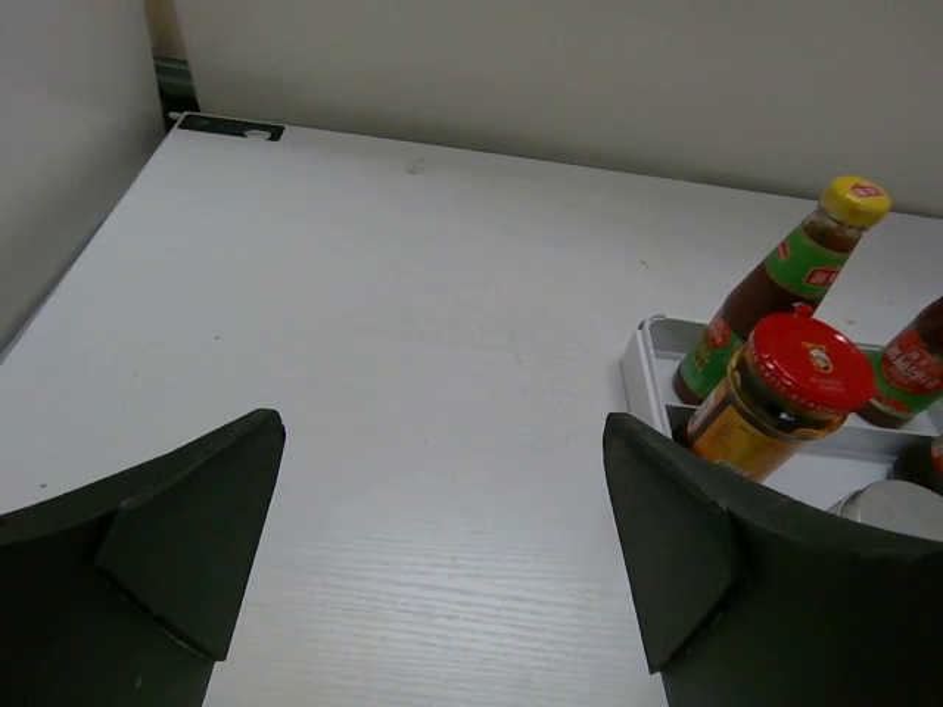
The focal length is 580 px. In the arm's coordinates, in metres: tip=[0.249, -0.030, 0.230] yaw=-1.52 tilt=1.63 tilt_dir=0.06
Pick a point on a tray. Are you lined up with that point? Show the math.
Tray: at (852, 457)
Going straight down, the gripper lands at: (384, 663)
Offset right in the image ~ 0.342 m
Offset up in the image ~ 0.154 m
Image right, in the arm's axes = (cos(yaw), sin(yaw)) = (cos(-1.52), sin(-1.52)) = (0.051, -0.999)
Image up, in the arm's axes = (-sin(yaw), cos(yaw)) = (0.999, 0.051)
Move = offset right * image right + offset up * image up = 0.342 * (0.051, -0.999) + 0.154 * (0.999, 0.051) = (0.171, -0.334) m
Goal = tip + move = (0.249, -0.030) + (0.171, -0.334) = (0.420, -0.364) m
Length of the move = sqrt(0.171**2 + (-0.334)**2) = 0.375 m
Lined up (within 0.02 m)? 0.375 >= 0.02, so no
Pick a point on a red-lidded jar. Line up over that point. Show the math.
Red-lidded jar: at (800, 376)
Going straight down, the gripper lands at: (384, 663)
Offset right in the image ~ 0.194 m
Offset up in the image ~ 0.104 m
Image right, in the arm's axes = (cos(yaw), sin(yaw)) = (cos(-1.52), sin(-1.52)) = (0.051, -0.999)
Image up, in the arm's axes = (-sin(yaw), cos(yaw)) = (0.999, 0.051)
Move = offset right * image right + offset up * image up = 0.194 * (0.051, -0.999) + 0.104 * (0.999, 0.051) = (0.114, -0.189) m
Goal = tip + move = (0.249, -0.030) + (0.114, -0.189) = (0.363, -0.219) m
Length of the move = sqrt(0.114**2 + (-0.189)**2) = 0.221 m
Already lined up (within 0.02 m)? 0.221 >= 0.02, so no
